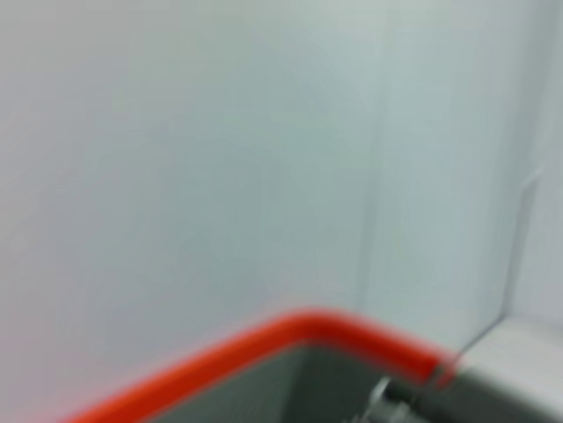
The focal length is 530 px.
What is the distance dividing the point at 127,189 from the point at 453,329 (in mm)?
571

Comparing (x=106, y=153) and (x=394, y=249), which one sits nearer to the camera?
(x=106, y=153)

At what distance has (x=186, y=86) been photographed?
0.326m

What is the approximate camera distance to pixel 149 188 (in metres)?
0.329

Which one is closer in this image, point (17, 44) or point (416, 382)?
point (17, 44)

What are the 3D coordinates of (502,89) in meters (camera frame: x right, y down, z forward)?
(0.274, -0.152, 0.655)

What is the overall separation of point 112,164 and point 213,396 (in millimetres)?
198

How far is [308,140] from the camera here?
1.387 feet

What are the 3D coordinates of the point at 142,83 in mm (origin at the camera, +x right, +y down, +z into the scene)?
(-75, -74, 305)

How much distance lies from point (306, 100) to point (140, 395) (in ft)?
0.791

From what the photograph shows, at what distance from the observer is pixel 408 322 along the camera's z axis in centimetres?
65.1

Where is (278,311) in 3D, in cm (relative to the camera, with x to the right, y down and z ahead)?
(0.2, 8.3, 45.8)

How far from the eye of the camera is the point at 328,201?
1.526 feet

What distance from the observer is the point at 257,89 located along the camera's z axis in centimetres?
36.8

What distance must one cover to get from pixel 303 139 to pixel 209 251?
0.116 meters

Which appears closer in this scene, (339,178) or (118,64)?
(118,64)

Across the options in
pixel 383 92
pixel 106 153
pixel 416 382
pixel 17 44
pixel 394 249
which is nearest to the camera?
pixel 17 44

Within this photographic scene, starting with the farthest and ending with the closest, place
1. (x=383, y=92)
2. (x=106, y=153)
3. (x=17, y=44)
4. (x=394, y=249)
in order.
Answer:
(x=394, y=249) > (x=383, y=92) > (x=106, y=153) > (x=17, y=44)

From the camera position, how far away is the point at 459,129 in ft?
1.981

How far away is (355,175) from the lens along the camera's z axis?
484mm

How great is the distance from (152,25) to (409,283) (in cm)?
43.1

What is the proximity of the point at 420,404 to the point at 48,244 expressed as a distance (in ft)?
0.943

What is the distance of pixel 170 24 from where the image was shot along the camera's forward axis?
305 mm
